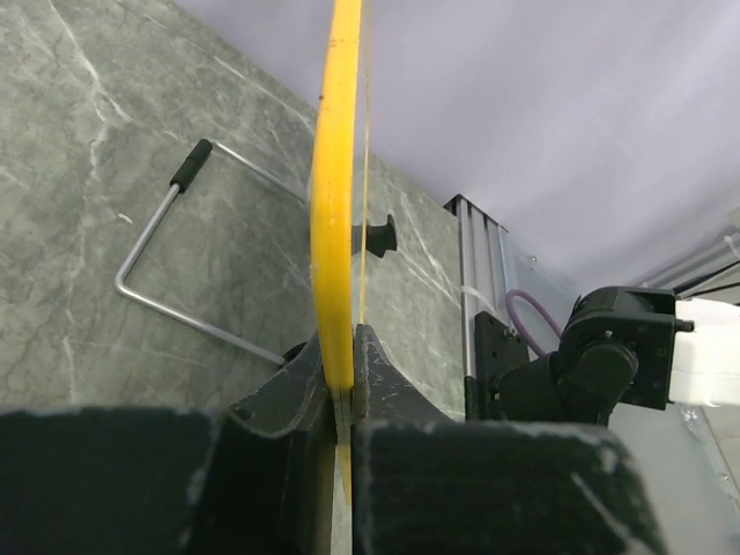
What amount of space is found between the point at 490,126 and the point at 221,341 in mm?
397

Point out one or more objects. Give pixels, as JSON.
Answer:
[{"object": "bent wire prop", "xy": [148, 234]}]

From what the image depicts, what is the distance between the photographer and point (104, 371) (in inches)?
8.36

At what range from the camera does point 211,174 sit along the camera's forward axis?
32.7 centimetres

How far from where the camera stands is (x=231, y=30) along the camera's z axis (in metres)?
0.446

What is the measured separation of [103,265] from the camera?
0.240m

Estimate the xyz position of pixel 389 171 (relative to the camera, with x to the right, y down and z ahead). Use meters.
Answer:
(0.023, -0.121, 0.503)

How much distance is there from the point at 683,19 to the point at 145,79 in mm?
485

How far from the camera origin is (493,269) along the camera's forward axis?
0.523 metres

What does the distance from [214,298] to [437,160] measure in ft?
1.193

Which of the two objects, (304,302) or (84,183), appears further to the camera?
(304,302)

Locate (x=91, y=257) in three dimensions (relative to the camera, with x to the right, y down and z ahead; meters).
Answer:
(-0.147, -0.012, 0.238)

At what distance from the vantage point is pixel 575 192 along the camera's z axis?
56.3 cm

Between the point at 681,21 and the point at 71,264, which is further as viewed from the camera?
the point at 681,21

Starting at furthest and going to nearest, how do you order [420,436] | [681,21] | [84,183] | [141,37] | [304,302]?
[681,21] → [141,37] → [304,302] → [84,183] → [420,436]

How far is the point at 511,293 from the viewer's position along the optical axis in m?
0.485

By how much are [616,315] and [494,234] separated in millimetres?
304

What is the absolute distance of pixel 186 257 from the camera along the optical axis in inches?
10.86
